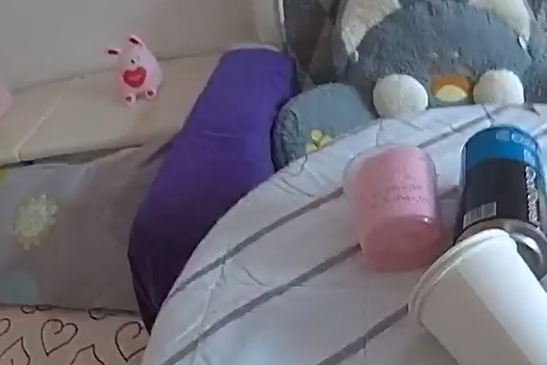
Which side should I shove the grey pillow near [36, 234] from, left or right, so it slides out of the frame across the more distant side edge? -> left
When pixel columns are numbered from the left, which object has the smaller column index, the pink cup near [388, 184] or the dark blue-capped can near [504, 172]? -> the pink cup
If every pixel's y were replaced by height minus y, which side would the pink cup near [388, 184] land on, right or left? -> right
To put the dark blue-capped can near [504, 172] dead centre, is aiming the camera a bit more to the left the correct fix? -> no
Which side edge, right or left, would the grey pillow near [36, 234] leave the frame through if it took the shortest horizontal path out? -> left
